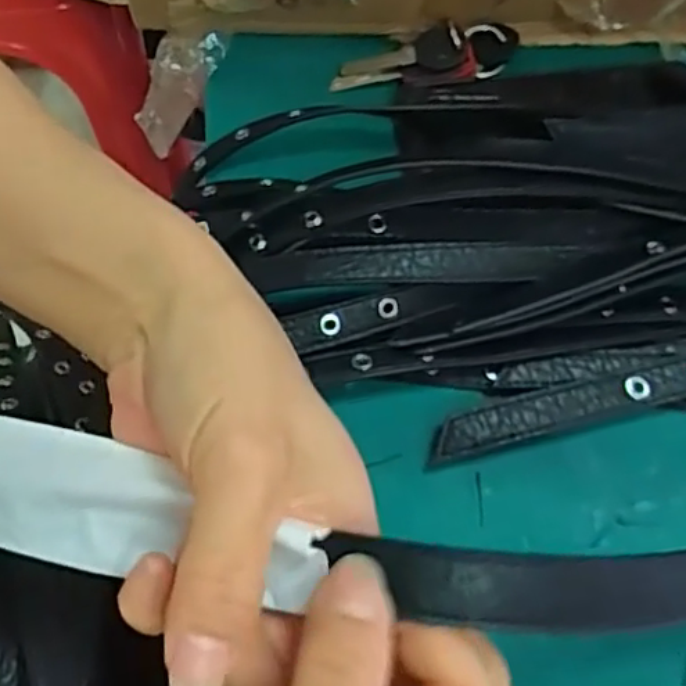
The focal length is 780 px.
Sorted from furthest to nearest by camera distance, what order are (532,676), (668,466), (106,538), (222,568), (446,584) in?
(668,466) > (532,676) > (106,538) > (446,584) > (222,568)

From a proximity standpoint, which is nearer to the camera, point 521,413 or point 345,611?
point 345,611

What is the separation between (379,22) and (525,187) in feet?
0.483

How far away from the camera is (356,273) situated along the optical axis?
1.189 ft

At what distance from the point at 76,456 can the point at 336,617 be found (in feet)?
0.320

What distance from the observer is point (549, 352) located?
1.243 feet

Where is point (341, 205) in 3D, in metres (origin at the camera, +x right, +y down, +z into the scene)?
(-0.001, -0.065, 0.367)

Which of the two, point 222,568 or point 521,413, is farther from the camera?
point 521,413

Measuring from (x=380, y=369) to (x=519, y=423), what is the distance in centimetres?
6.5

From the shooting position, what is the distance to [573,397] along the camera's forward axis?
0.370 metres

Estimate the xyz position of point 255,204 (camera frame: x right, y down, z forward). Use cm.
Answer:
(-4.4, -6.9, 37.8)

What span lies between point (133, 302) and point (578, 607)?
0.483 ft

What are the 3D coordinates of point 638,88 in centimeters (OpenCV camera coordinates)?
(17.5, -15.3, 47.0)

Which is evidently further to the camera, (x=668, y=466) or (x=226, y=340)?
(x=668, y=466)

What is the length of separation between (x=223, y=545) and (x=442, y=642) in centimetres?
6.5

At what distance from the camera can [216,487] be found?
7.62 inches

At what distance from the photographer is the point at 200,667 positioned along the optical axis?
0.191m

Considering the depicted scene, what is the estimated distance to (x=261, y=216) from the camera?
0.372 meters

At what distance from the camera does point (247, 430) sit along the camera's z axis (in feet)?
0.653

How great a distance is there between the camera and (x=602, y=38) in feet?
1.479

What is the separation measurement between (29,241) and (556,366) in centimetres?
24.4

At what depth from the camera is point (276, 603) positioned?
22.3 centimetres

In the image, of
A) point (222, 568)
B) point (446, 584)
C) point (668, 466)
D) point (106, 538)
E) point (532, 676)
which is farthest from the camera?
point (668, 466)
